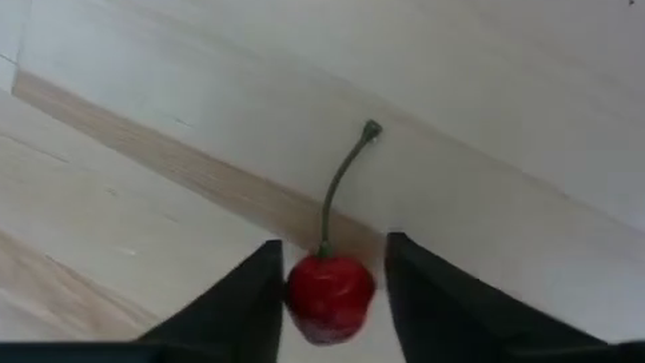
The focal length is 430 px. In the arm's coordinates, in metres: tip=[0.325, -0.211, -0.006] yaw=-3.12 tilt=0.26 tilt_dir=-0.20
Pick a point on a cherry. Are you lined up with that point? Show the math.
Cherry: pixel (329, 298)
Spot straight below the gripper: (331, 257)
Error right in the image ≈ 0.002 m
Error up in the image ≈ -0.001 m
Image right, in the arm's axes = (cos(yaw), sin(yaw)) = (cos(-3.12), sin(-3.12)) = (-1.000, -0.022)
Image up, in the arm's axes = (-sin(yaw), cos(yaw)) = (0.022, -1.000)
Move = error right × image right + error up × image up = 0.002 × (-1.000, -0.022) + (-0.001) × (0.022, -1.000) = (-0.002, 0.001) m
Target = tip + move = (0.325, -0.211) + (-0.002, 0.001) = (0.323, -0.210) m
Length of the move = √((-0.002)² + 0.001²) = 0.002 m
Lined up (within 0.02 m)? 0.002 < 0.02, so yes
